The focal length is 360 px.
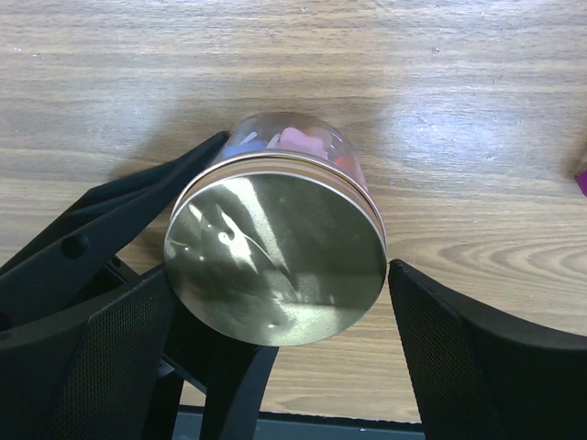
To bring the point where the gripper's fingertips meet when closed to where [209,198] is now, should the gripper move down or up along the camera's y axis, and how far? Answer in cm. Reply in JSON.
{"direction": "up", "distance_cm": 2.7}

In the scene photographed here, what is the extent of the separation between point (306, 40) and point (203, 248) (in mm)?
96

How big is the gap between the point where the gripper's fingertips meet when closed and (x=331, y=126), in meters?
0.070

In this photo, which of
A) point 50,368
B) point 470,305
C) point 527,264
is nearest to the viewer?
point 50,368

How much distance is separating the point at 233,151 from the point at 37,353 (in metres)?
0.087

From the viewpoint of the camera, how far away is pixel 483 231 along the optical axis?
0.198m

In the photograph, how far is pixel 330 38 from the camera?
0.490ft

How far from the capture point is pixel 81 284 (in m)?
0.128

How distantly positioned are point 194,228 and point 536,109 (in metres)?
0.157

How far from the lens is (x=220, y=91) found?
164mm

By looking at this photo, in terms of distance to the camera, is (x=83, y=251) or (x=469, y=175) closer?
(x=83, y=251)

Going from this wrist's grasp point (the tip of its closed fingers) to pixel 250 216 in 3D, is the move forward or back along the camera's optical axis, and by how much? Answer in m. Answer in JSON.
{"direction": "back", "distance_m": 0.028}

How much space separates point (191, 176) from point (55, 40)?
8.3 centimetres

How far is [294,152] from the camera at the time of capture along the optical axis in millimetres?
123

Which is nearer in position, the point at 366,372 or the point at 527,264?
the point at 527,264

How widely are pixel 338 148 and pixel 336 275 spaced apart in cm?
5.2

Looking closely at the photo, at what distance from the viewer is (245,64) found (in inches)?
6.17

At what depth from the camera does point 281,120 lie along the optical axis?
0.154 m

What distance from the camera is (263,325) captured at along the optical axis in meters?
0.144

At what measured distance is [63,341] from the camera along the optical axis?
0.253ft

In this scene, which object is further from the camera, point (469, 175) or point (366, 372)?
point (366, 372)

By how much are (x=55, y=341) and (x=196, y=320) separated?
0.128 metres

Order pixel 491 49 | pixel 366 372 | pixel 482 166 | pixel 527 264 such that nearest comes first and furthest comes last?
pixel 491 49 → pixel 482 166 → pixel 527 264 → pixel 366 372

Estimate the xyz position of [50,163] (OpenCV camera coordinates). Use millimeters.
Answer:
(-129, -31, 188)

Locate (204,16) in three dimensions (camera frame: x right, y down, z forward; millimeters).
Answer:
(-37, -85, 147)

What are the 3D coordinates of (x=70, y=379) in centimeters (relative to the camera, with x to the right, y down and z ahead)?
(-5.0, 3.5, 7.9)

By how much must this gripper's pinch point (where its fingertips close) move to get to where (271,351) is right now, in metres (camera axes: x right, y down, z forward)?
(-0.006, 0.044, 0.028)
